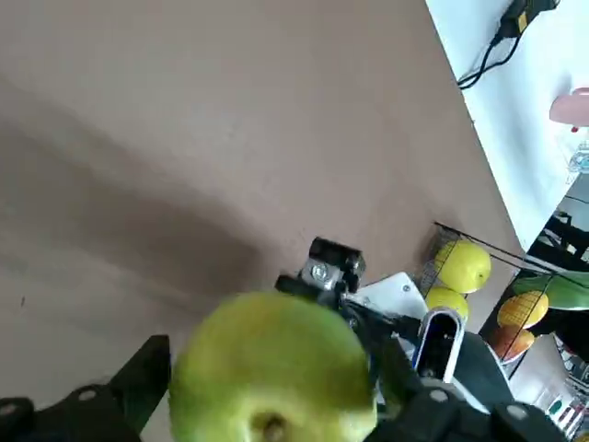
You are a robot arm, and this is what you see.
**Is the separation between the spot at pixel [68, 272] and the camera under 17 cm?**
Nope

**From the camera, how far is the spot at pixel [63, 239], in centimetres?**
37.2 cm

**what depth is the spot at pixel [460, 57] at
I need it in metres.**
0.627 m

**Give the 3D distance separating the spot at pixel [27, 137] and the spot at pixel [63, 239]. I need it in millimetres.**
106 mm

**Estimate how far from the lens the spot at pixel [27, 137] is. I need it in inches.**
12.8 in

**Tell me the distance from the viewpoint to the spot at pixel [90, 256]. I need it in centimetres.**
39.2 cm

